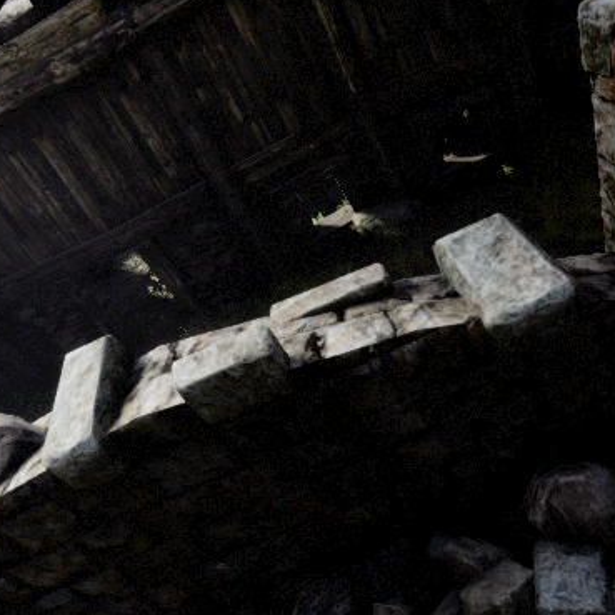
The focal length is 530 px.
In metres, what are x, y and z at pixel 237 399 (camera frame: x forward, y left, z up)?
(2.71, 0.36, -0.46)

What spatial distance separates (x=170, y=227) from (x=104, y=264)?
4.78 meters

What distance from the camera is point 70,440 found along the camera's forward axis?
9.05 ft

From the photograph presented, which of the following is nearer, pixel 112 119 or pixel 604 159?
pixel 604 159

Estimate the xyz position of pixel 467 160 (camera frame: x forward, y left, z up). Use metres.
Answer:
(9.13, -2.72, 2.52)

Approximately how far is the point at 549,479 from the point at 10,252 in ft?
27.5

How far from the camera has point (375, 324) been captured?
2.89 meters

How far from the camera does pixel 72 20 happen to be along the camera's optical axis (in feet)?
22.8

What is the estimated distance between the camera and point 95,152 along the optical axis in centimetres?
793

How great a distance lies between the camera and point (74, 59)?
7.12 metres

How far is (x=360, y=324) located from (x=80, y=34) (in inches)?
256

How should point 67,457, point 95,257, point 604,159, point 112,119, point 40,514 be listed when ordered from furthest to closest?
1. point 95,257
2. point 112,119
3. point 604,159
4. point 40,514
5. point 67,457

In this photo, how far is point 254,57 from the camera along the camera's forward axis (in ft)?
24.9

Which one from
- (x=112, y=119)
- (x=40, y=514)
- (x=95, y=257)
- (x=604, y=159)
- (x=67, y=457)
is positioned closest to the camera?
(x=67, y=457)

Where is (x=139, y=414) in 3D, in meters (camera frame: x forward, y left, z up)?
(2.76, 0.88, -0.55)

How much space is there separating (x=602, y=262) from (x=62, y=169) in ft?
24.4

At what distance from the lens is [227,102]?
784 centimetres

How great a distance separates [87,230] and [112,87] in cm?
230

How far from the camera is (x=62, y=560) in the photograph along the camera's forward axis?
3481mm

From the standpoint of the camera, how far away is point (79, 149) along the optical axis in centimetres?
787

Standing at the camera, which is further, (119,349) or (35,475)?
(119,349)

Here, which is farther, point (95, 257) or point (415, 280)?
point (95, 257)

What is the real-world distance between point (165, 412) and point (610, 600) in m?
2.53
